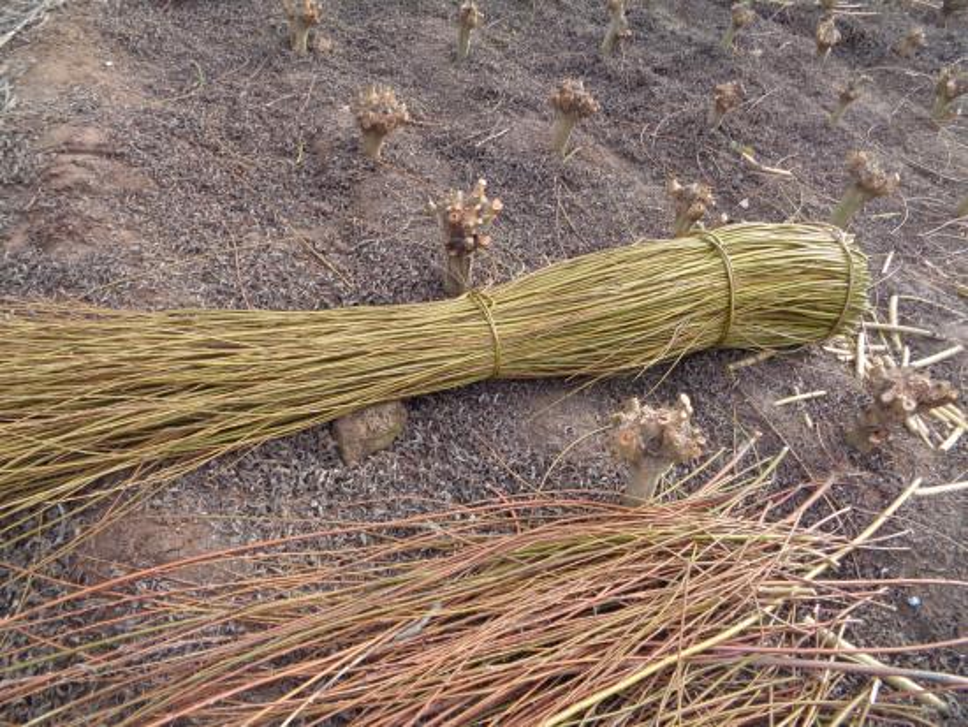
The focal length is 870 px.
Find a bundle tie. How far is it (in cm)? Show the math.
Pixel: (729, 280)
Endpoints: (715, 233), (724, 344)
Size in pixels = √((724 − 715)² + (344 − 233)²) = 111 px
Actual size ≈ 27.0 cm
Depth = focal length × actual size / size in pixels = 870 × 27.0 / 111 = 211.6 cm
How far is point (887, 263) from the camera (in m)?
2.63
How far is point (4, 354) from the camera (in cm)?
175.6
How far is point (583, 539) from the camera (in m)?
1.69
